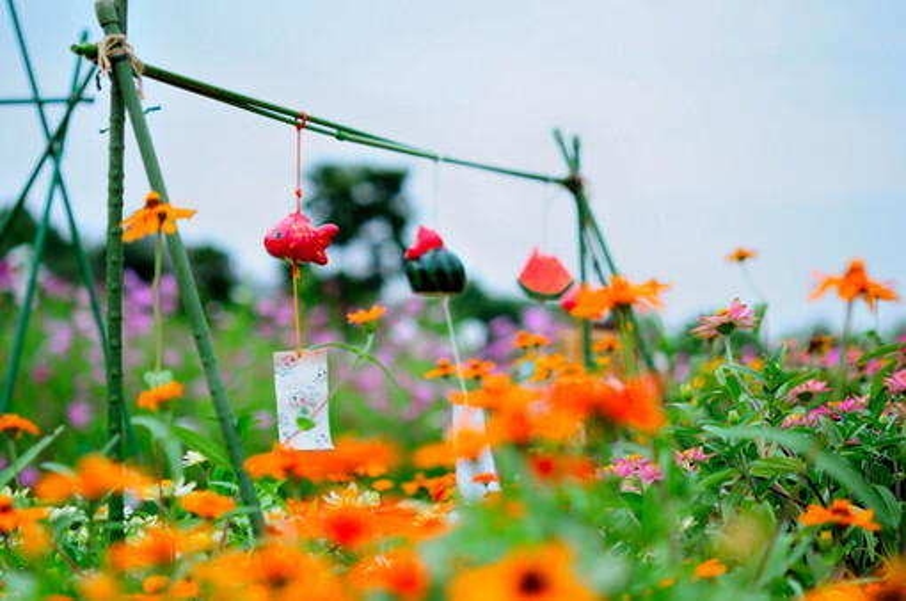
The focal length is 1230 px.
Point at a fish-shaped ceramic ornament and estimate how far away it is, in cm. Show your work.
Location: (299, 240)
Edges: (265, 239), (331, 240)
Apparent span = sqrt((331 - 265)**2 + (240 - 239)**2) = 66 px
True span ~ 6.6 cm
Depth = focal length * true span / apparent span = 1230 * 6.6 / 66 = 123.0 cm
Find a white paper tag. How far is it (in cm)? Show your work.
Location: (302, 399)
Edges: (294, 351), (308, 448)
Apparent span = sqrt((308 - 294)**2 + (448 - 351)**2) = 98 px
True span ~ 9.4 cm
Depth = focal length * true span / apparent span = 1230 * 9.4 / 98 = 118.0 cm
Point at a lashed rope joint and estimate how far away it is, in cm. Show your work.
Location: (118, 54)
Edges: (102, 40), (143, 89)
Apparent span = sqrt((143 - 102)**2 + (89 - 40)**2) = 64 px
True span ~ 5.7 cm
Depth = focal length * true span / apparent span = 1230 * 5.7 / 64 = 109.5 cm
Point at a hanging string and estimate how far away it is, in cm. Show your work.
Location: (299, 164)
Edges: (297, 328), (302, 112)
Apparent span = sqrt((302 - 297)**2 + (328 - 112)**2) = 216 px
True span ~ 21.8 cm
Depth = focal length * true span / apparent span = 1230 * 21.8 / 216 = 124.1 cm
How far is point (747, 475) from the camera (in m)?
1.068
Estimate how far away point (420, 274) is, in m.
1.349
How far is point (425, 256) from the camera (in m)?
1.359
